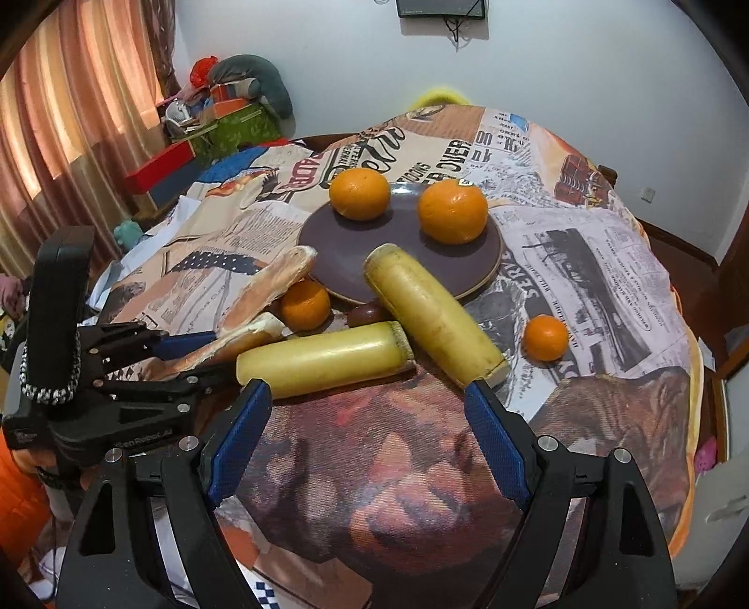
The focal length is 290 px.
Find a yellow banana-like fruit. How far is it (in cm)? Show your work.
Pixel: (318, 362)
Opposite edges: (318, 334), (329, 388)
Size in the image = √((329 − 318)² + (388 − 334)²) = 55 px
Actual size ≈ 3.3 cm
Depth = focal length × actual size ÷ size in the image = 290 × 3.3 ÷ 55 = 17.4 cm
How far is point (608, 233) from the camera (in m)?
0.262
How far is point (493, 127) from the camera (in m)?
0.482
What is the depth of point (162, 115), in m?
1.165
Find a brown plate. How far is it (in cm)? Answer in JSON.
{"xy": [341, 241], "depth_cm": 28.1}
